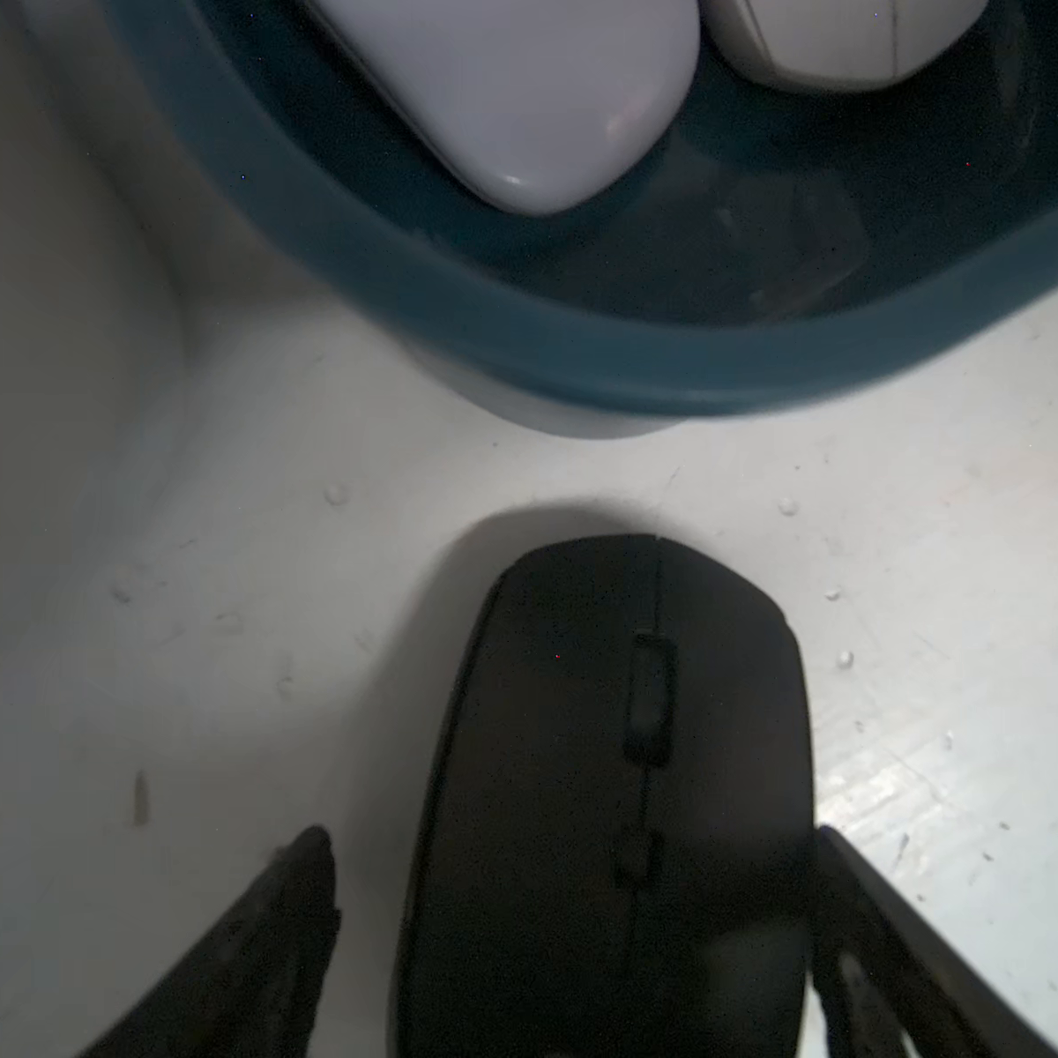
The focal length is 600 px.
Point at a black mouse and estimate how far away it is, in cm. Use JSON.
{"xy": [605, 923], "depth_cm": 7.5}
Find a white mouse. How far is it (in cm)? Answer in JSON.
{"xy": [805, 46], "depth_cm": 10.3}
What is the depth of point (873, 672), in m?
0.11
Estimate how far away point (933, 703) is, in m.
0.11
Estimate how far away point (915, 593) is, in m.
0.12
